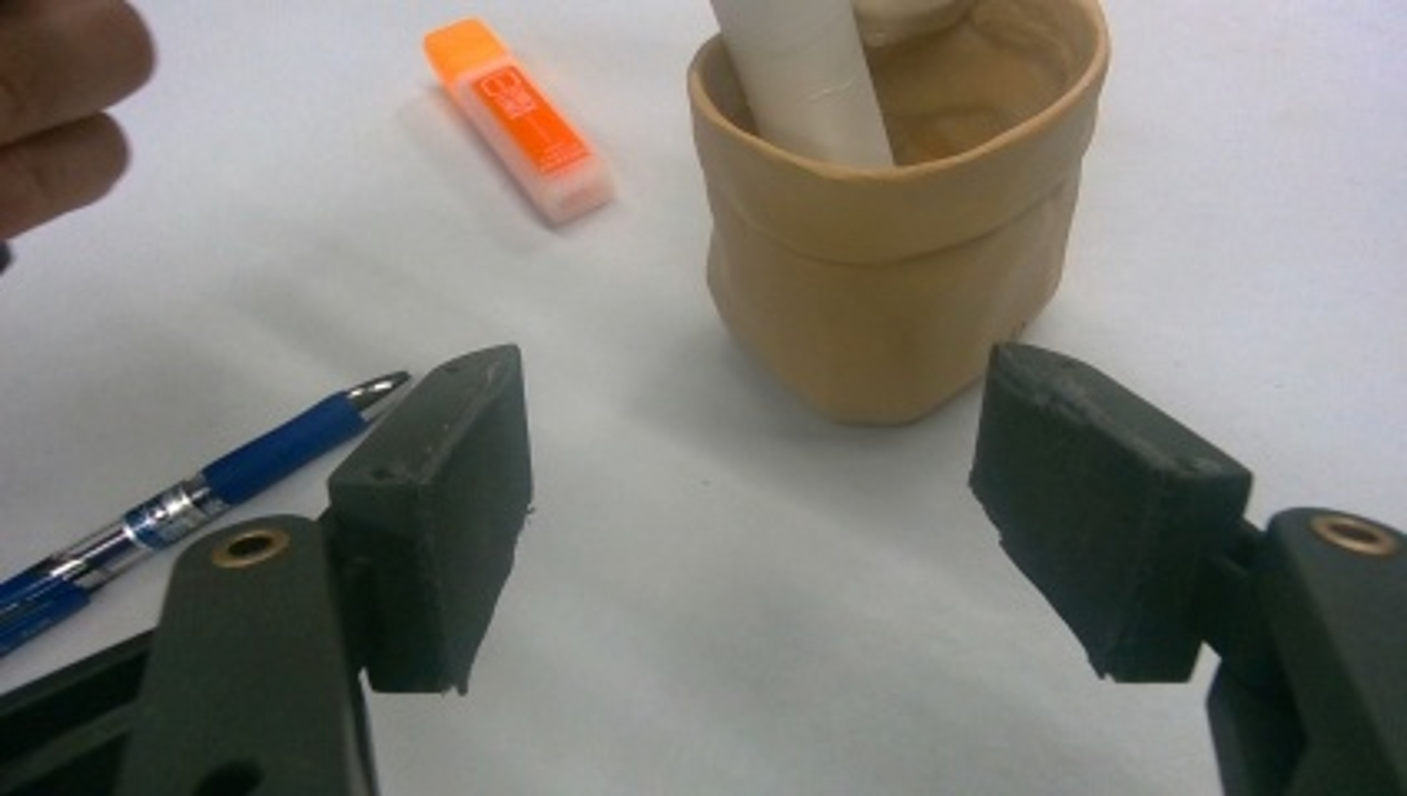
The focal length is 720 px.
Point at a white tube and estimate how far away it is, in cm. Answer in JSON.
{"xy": [788, 38], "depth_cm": 12.6}
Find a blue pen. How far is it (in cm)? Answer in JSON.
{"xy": [44, 592], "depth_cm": 16.6}
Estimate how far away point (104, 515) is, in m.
0.19
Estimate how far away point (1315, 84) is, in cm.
23.0
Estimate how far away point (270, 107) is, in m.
0.30
